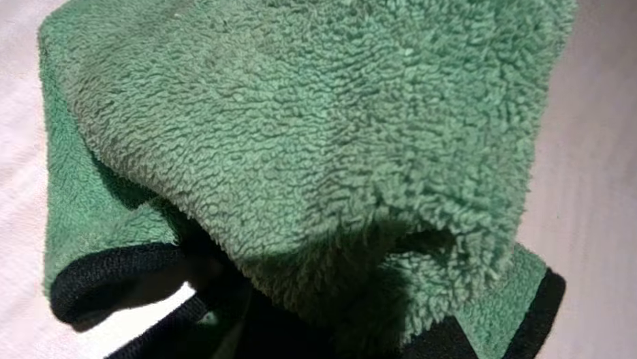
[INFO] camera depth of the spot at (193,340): 117 mm
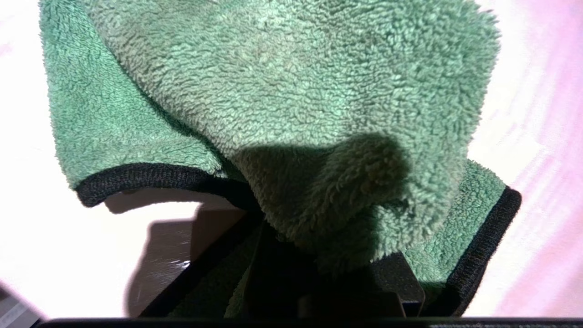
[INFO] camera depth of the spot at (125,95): 110 mm
